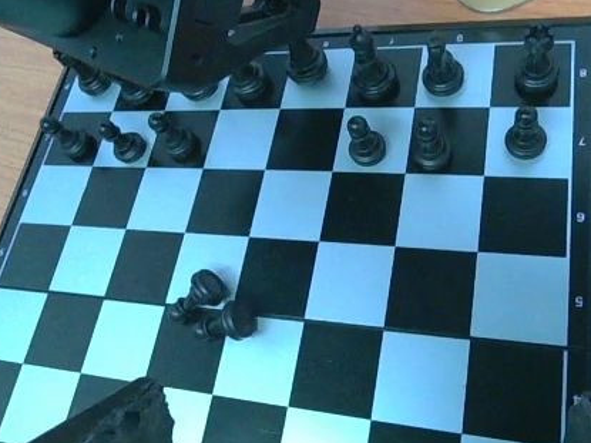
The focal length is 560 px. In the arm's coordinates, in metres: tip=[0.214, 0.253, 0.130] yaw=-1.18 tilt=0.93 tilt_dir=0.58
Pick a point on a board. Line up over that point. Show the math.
Board: pixel (383, 426)
Going straight down, the gripper lands at: (452, 438)
Gap right in the image ≈ -0.023 m
Gap up in the image ≈ 0.004 m
Image right, in the arm's axes = (cos(yaw), sin(yaw)) = (cos(-1.18), sin(-1.18)) = (0.381, -0.925)
Image up, in the arm's axes = (-sin(yaw), cos(yaw)) = (0.925, 0.381)
Move = gap right · image right + gap up · image up = -0.023 · (0.381, -0.925) + 0.004 · (0.925, 0.381) = (-0.005, 0.023) m
Target = tip + move = (0.214, 0.253) + (-0.005, 0.023) = (0.209, 0.276) m
Length of the move = √((-0.005)² + 0.023²) = 0.024 m
Lined up before moving (within 0.02 m)? 0.024 ≥ 0.02, so no
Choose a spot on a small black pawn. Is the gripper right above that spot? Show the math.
Small black pawn: pixel (526, 138)
Going straight down, the gripper lands at: (452, 438)
Gap right in the image ≈ 0.036 m
Gap up in the image ≈ 0.105 m
Image right, in the arm's axes = (cos(yaw), sin(yaw)) = (cos(-1.18), sin(-1.18)) = (0.381, -0.925)
Image up, in the arm's axes = (-sin(yaw), cos(yaw)) = (0.925, 0.381)
Move = gap right · image right + gap up · image up = 0.036 · (0.381, -0.925) + 0.105 · (0.925, 0.381) = (0.111, 0.007) m
Target = tip + move = (0.214, 0.253) + (0.111, 0.007) = (0.325, 0.260) m
Length of the move = √(0.111² + 0.007²) = 0.111 m
Lined up (within 0.02 m)? 0.111 ≥ 0.02, so no
